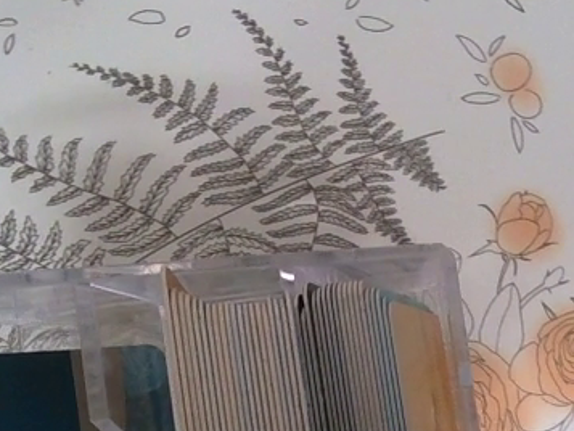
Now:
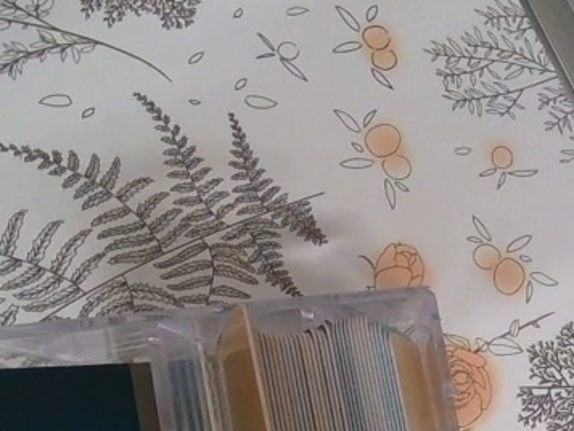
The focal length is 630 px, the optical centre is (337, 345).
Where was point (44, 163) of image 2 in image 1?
[133, 88]
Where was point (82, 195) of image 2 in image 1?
[175, 126]
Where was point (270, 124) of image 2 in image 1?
[385, 50]
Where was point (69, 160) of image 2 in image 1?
[162, 85]
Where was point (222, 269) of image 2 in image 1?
[328, 215]
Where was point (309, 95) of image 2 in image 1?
[429, 17]
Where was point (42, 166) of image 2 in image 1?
[132, 92]
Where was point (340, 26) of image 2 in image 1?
out of view
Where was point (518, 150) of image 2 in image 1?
out of view
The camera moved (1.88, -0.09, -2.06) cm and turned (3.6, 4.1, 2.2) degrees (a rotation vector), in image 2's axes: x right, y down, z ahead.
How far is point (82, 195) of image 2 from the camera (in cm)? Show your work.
Match in image 1: (175, 126)
Lens distortion: small
Without the rotation = (175, 126) rotated by (-3.6, -4.1, -2.2) degrees = (122, 172)
Disparity in x = 122 - 82 = 40 px
Pixels from centre = 122 - 337 = -215 px
Depth = (focal length * move right - pixels from centre * move ahead) / disparity = (630 * 1.88 - (-215) * (-2.06)) / 40 = (1184.4 - 442.9) / 40 = 741.5 / 40 = 18.5 cm
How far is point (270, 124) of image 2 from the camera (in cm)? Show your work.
Match in image 1: (385, 50)
Lens distortion: small
Without the rotation = (385, 50) rotated by (-3.6, -4.1, -2.2) degrees = (329, 97)
Disparity in x = 329 - 270 = 59 px
Pixels from centre = 329 - 337 = -8 px
Depth = (focal length * move right - pixels from centre * move ahead) / disparity = (630 * 1.88 - (-8) * (-2.06)) / 59 = (1184.4 - 16.48) / 59 = 1167.92 / 59 = 19.8 cm
